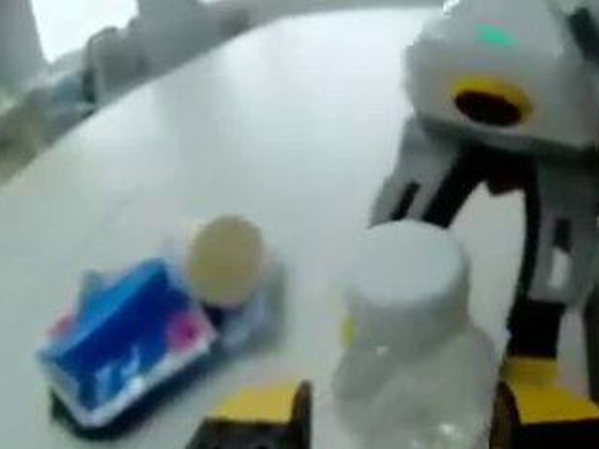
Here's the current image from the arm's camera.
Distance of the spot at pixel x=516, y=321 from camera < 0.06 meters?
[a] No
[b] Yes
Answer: [a] No
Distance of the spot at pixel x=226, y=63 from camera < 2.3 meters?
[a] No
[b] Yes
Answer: [b] Yes
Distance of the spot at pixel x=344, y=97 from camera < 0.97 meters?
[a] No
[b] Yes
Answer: [b] Yes
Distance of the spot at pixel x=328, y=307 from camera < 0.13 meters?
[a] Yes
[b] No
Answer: [b] No
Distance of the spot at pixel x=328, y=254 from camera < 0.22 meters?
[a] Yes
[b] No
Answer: [b] No
